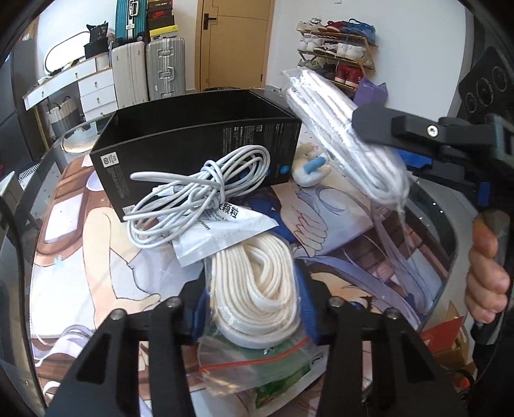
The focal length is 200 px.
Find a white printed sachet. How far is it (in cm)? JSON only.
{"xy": [218, 234], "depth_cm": 11.7}
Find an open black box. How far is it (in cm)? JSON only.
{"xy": [193, 135], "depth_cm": 13.1}
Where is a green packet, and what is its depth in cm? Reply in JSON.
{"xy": [283, 382], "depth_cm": 8.0}
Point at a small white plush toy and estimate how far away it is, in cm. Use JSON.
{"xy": [310, 167], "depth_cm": 19.2}
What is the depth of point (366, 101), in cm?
103.1
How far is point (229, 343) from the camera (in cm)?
8.7
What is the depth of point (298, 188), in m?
0.207
